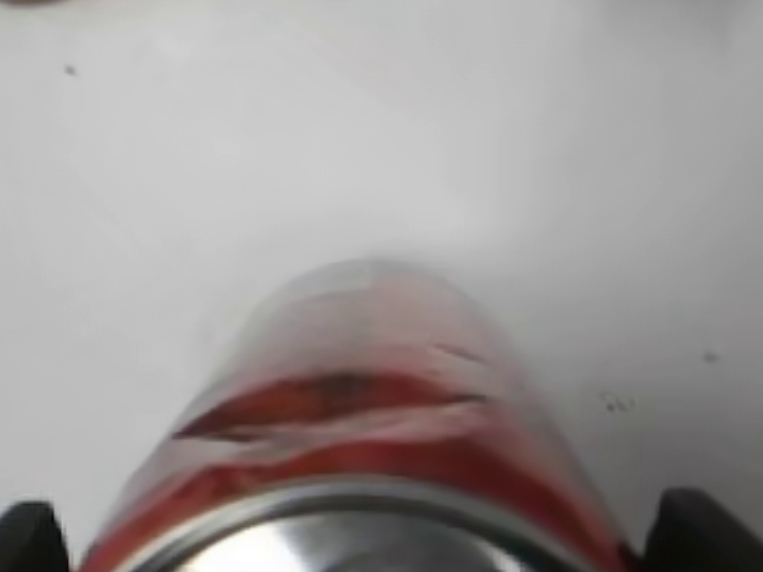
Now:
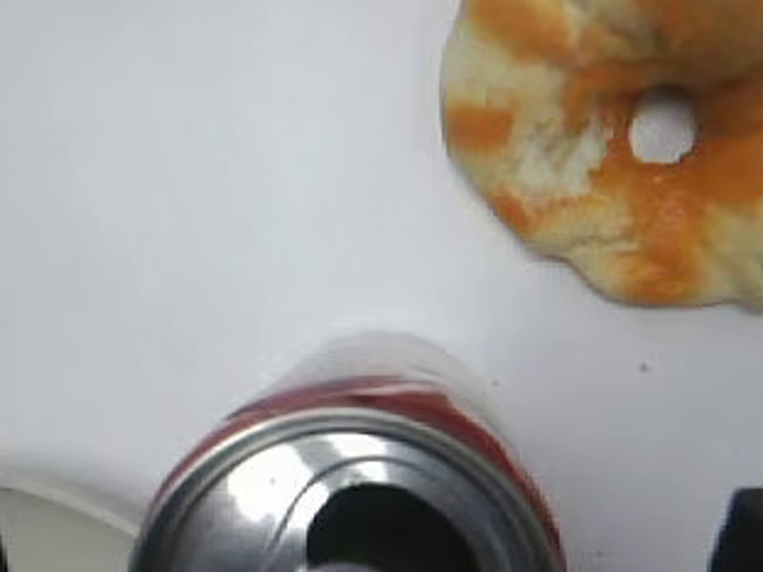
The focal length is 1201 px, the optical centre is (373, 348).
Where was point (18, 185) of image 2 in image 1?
out of view
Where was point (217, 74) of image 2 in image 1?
out of view
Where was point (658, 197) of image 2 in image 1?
out of view
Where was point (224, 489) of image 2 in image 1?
moved
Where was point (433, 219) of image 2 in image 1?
out of view
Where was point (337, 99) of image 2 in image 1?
out of view
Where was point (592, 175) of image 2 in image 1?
out of view
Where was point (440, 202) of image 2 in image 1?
out of view
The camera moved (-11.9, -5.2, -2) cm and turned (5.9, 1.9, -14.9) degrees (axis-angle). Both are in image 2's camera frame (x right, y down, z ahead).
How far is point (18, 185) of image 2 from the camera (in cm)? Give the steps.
Same point in image 1: out of view, so can't triangulate
Estimated depth ~ 27.8 cm
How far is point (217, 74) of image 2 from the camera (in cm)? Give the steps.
Same point in image 1: out of view, so can't triangulate
Estimated depth ~ 27.3 cm
